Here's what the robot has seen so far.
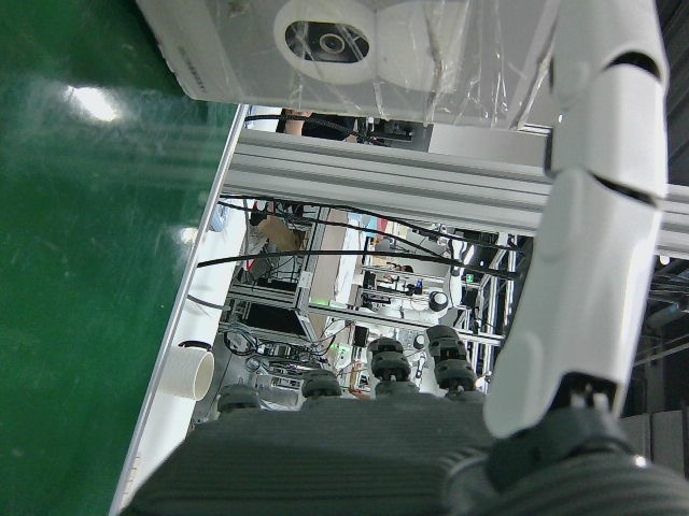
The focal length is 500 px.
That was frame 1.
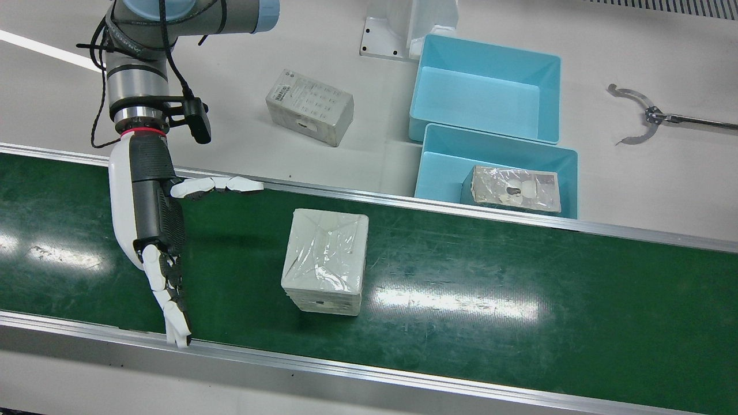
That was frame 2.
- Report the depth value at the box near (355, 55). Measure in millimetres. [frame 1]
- 202 millimeters.
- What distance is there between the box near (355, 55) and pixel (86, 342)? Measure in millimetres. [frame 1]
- 160 millimeters.
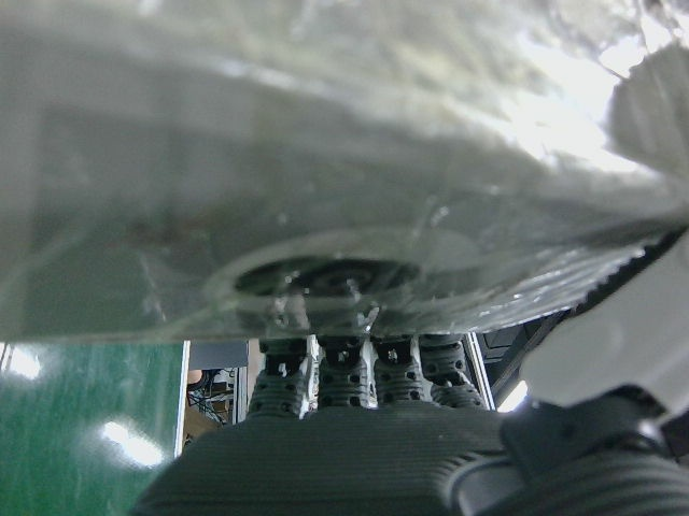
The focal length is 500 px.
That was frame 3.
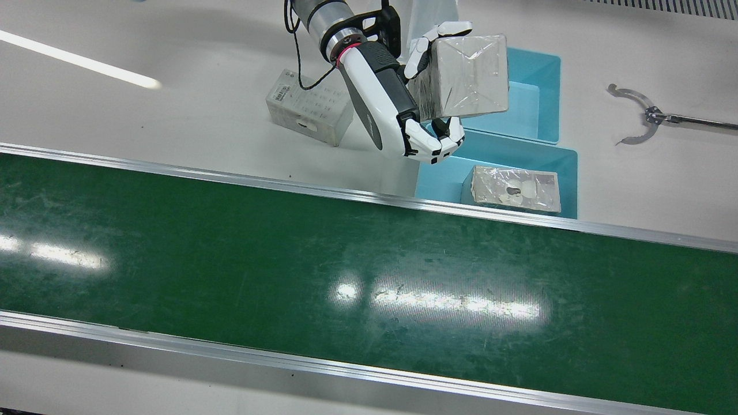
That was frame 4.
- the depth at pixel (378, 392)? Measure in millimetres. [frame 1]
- 207 millimeters.
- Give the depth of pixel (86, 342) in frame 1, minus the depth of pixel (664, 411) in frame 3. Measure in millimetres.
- 132 millimeters.
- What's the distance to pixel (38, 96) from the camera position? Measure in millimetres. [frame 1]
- 154 millimeters.
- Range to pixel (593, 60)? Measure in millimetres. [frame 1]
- 83 millimeters.
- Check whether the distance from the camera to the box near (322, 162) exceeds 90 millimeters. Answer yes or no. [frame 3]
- No.
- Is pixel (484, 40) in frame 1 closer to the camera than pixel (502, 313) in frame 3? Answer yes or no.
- No.
